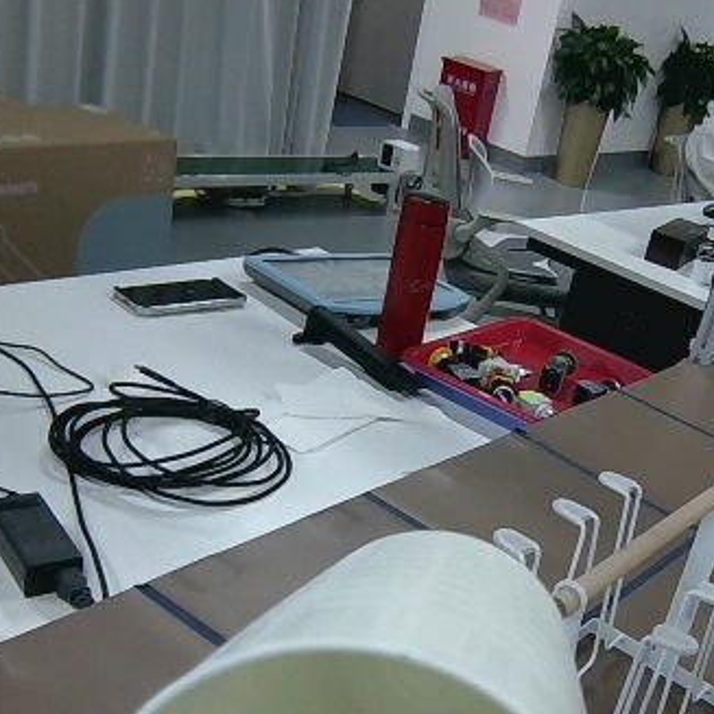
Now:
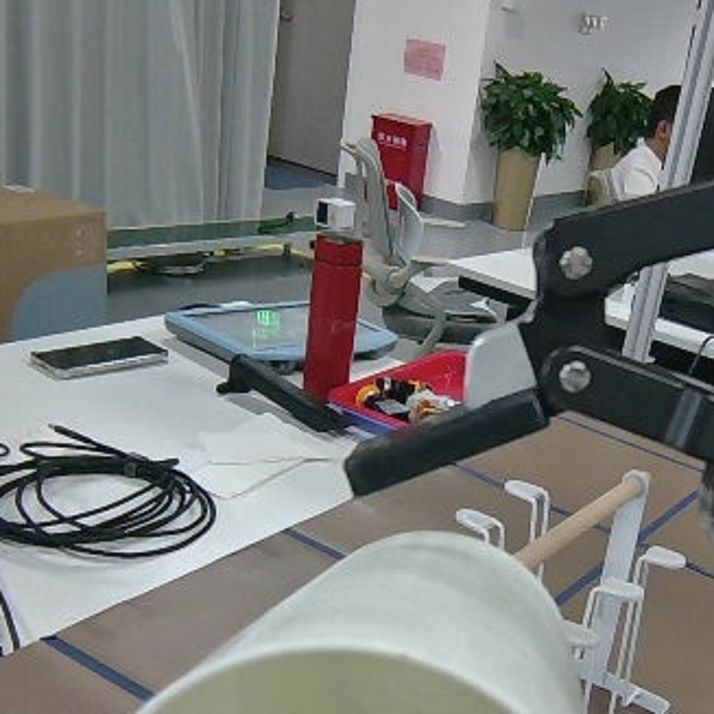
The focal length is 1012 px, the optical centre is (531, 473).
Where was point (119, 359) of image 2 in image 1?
[198, 300]
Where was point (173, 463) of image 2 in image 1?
[253, 414]
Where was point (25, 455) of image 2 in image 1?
[110, 393]
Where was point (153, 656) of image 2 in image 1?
[238, 612]
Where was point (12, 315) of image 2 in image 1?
[79, 237]
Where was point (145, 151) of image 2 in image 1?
[216, 79]
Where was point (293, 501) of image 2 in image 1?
[368, 461]
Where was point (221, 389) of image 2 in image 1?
[297, 339]
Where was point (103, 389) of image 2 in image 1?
[184, 331]
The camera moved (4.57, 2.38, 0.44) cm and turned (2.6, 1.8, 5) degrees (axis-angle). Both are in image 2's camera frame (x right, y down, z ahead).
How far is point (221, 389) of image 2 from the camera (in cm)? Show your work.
Same point in image 1: (297, 339)
Lens distortion: small
Without the rotation = (297, 339) rotated by (-2.6, -1.8, -5) degrees = (256, 407)
Shift in x = 256 - 221 = 35 px
Pixels from centre = 256 - 531 = -275 px
Depth = (focal length × move right - pixels from centre × move ahead) / shift = (1012 × 4.57 - (-275) × 0.44) / 35 = (4624.84 - (-121)) / 35 = 4745.84 / 35 = 135.6 cm
